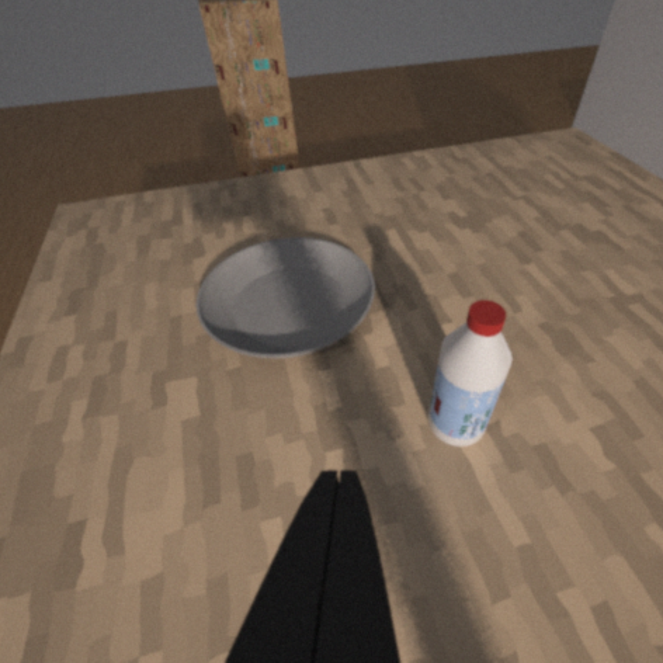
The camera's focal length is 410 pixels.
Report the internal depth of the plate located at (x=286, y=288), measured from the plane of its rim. 1 in
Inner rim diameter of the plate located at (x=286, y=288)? 9 in
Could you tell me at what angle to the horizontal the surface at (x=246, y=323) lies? 0 degrees
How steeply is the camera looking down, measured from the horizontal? 47 degrees
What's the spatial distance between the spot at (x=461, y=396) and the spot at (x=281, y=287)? 13 in
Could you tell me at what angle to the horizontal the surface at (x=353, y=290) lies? 28 degrees
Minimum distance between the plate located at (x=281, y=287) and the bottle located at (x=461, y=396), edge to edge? 5 in
